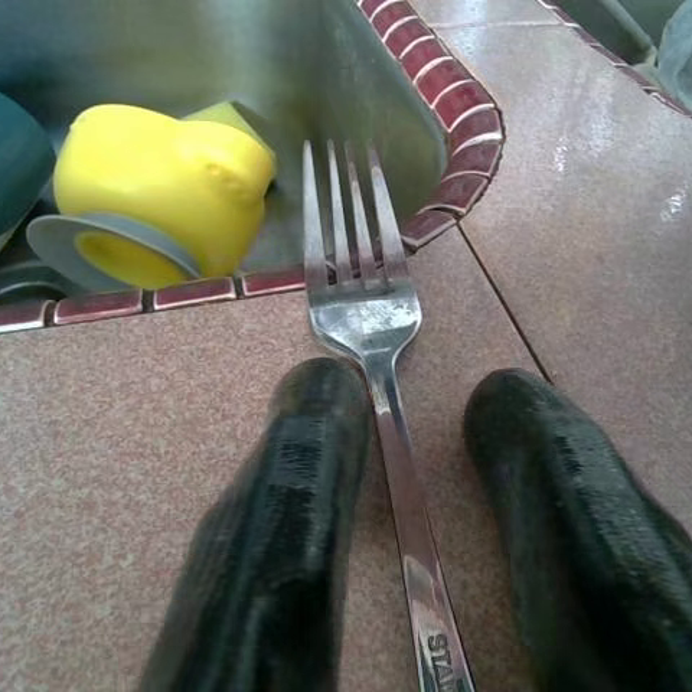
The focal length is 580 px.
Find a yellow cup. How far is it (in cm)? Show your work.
Position in the image: (188, 180)
Edges: (54, 182), (261, 218)
Size in pixels = sqrt((261 - 54)**2 + (218 - 182)**2) = 210 px
Actual size ~ 9.9 cm
Distance = focal length * actual size / size in pixels = 580 * 9.9 / 210 = 27.3 cm
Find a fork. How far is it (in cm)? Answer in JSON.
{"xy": [366, 316], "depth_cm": 12.2}
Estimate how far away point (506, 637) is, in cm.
8.5
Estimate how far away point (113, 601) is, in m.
0.09
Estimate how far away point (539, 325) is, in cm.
12.8
